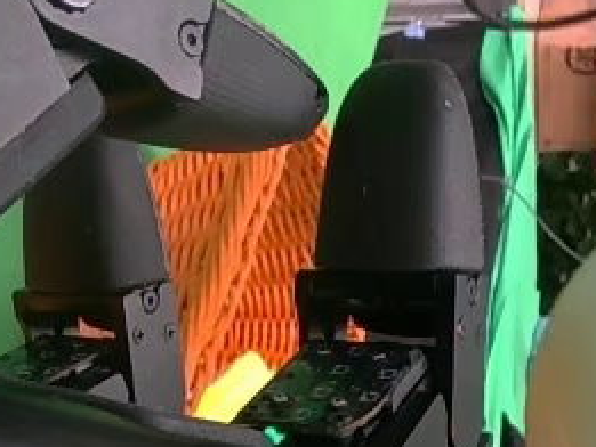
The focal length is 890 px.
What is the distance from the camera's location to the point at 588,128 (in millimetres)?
2639

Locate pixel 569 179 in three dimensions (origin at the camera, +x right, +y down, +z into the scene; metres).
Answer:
(1.658, -0.270, 5.356)

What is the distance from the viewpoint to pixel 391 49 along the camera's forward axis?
1.440 m

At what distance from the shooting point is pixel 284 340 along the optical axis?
0.489 metres

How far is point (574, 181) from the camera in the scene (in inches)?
210.16

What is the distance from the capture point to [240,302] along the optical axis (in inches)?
18.71

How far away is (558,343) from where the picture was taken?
0.939 feet

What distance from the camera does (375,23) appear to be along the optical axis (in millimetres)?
879

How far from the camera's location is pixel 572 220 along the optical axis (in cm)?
518.9

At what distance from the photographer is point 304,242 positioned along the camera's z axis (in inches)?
18.53
